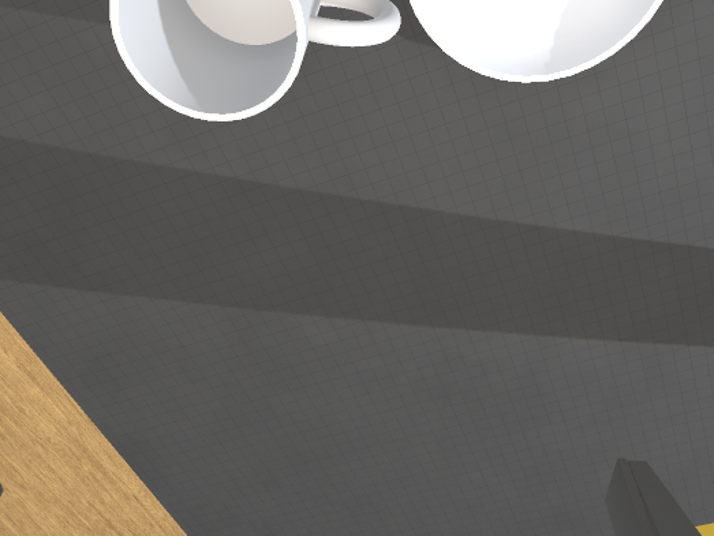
Point (213, 272) sits 46.1cm from the camera.
The mug seen at (231, 22) sits 37.0cm from the camera.
Point (493, 448) sits 53.9cm from the camera.
Point (422, 14) sits 33.6cm from the camera.
Point (27, 403) sits 154.8cm from the camera.
Point (563, 138) sits 39.9cm from the camera.
